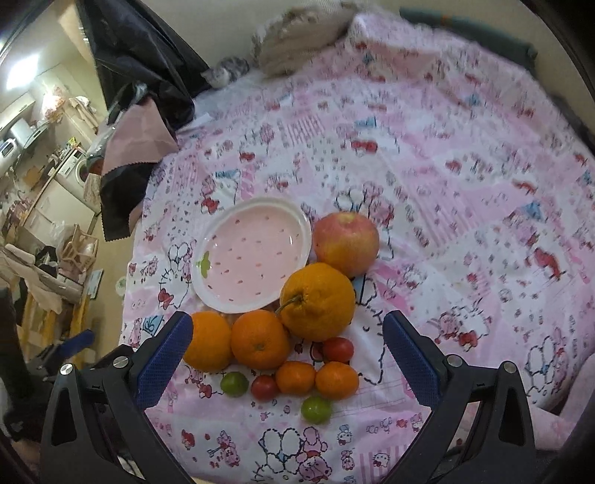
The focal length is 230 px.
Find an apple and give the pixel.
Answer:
(346, 244)

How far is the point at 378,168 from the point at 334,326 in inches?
10.47

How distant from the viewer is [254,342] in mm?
214

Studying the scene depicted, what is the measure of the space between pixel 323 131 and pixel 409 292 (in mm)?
372

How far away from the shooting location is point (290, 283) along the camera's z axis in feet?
0.707

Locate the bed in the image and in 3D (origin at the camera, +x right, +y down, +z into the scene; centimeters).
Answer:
(465,179), at (27.6, -10.6, 26.7)

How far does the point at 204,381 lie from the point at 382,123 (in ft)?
1.813

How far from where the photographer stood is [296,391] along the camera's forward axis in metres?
0.207

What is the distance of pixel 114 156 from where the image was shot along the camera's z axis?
1.468 ft

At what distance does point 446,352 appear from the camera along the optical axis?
0.184m

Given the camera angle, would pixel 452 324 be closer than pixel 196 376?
Yes

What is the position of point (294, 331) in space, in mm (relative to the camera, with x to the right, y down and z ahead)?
(7, 86, 224)

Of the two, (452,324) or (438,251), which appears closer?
(452,324)

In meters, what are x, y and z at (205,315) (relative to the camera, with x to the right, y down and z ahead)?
(-0.104, 0.085, 0.267)

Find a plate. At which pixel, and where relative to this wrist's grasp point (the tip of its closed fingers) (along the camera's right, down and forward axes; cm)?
(253, 257), offset (-5.5, -2.1, 22.4)

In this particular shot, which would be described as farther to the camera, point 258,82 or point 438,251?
point 258,82

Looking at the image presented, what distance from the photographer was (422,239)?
26.4cm

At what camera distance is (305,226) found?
0.324 m

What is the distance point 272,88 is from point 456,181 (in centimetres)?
75.1

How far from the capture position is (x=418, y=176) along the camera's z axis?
0.303 metres
